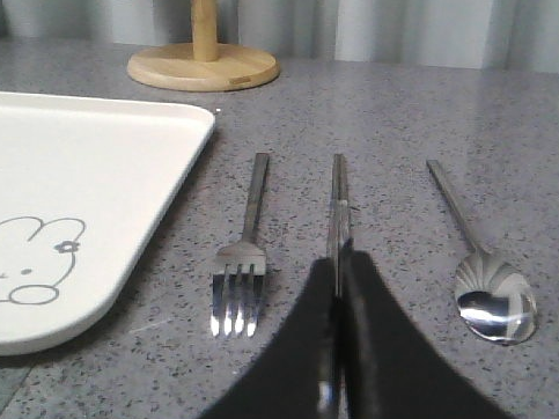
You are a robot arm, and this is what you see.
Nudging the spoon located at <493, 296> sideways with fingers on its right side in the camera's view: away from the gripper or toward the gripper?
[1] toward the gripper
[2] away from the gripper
1
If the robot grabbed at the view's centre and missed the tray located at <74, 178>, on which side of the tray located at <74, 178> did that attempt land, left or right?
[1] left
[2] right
2
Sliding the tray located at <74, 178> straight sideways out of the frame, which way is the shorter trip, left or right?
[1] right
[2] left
2
